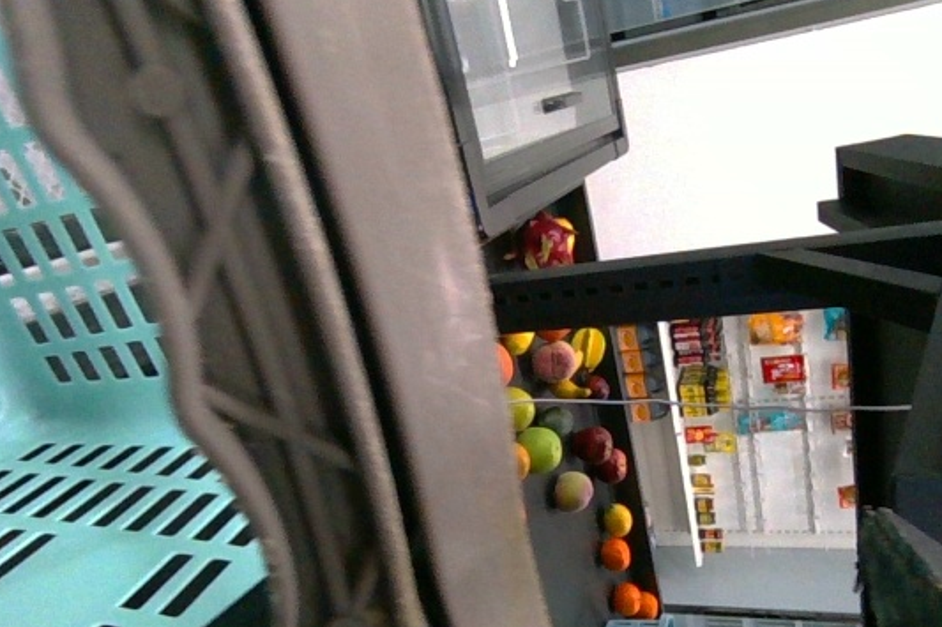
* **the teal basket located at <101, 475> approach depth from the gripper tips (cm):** 14.2
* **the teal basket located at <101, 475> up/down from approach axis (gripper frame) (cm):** 10.1 down
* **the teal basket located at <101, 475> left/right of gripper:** left
